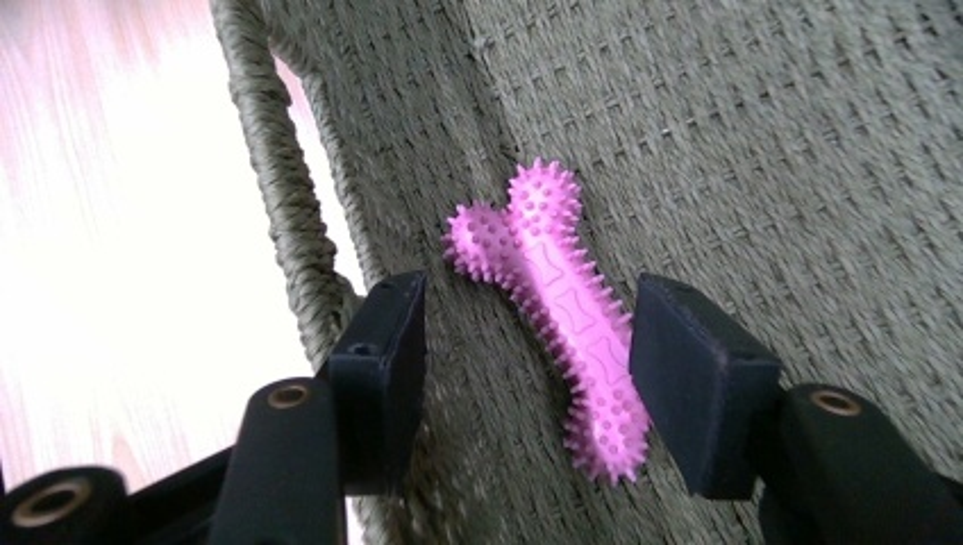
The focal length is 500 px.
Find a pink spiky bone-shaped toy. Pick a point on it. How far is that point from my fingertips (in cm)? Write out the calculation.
Where the fingertips would meet: pixel (519, 301), depth: about 11.2 cm
Pink spiky bone-shaped toy: pixel (562, 307), depth: about 17.6 cm
Ahead = object depth - fingertip depth = 17.6 - 11.2 = 6.4 cm
Right of the fingertips: about 2.0 cm
Down from the fingertips: about 0.6 cm
Distance = sqrt(ahead^2 + right^2 + down^2) = sqrt(6.4^2 + 2.0^2 + 0.6^2) = 6.7 cm
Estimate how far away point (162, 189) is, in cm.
25.7
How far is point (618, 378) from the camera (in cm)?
16.8
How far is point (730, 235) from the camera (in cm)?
19.7
